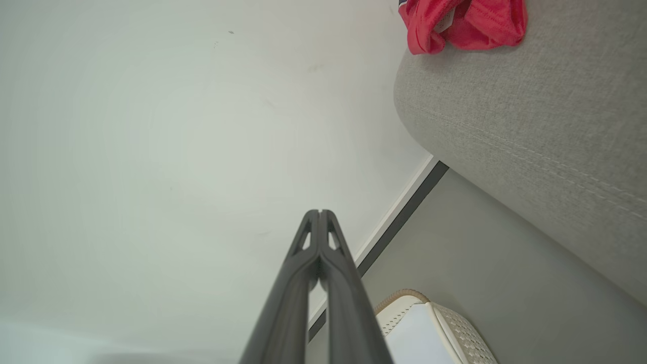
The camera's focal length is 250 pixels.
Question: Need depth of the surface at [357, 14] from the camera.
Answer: Approx. 46.0 cm

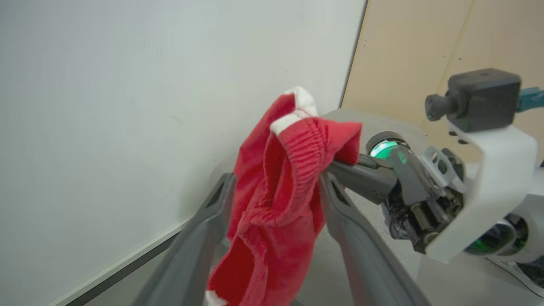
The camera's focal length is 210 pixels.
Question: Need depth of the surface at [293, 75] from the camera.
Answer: Approx. 99.9 cm

